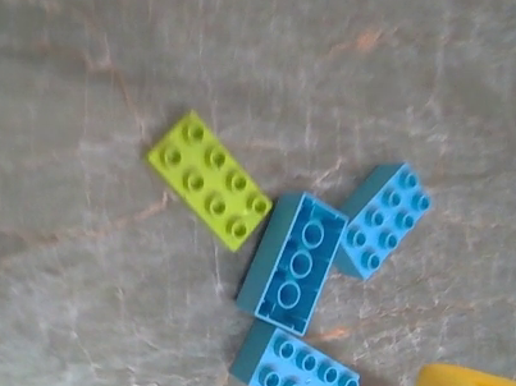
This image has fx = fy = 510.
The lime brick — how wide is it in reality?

3.2 cm

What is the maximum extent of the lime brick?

6.5 cm

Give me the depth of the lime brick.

23.7 cm

